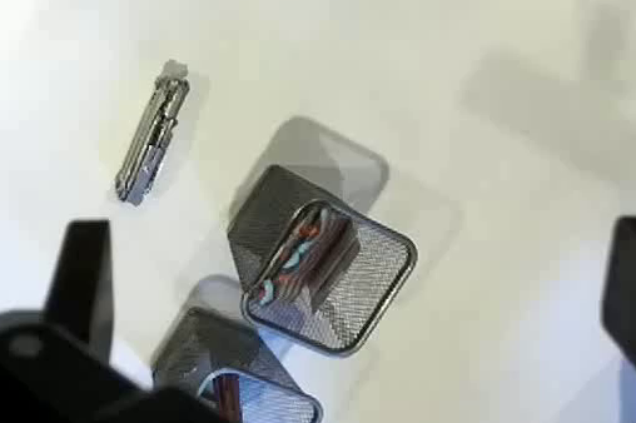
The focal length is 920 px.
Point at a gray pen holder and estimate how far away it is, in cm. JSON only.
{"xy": [214, 348], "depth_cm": 67.8}
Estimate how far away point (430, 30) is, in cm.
67.4
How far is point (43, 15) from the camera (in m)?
0.614
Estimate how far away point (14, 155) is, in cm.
64.7
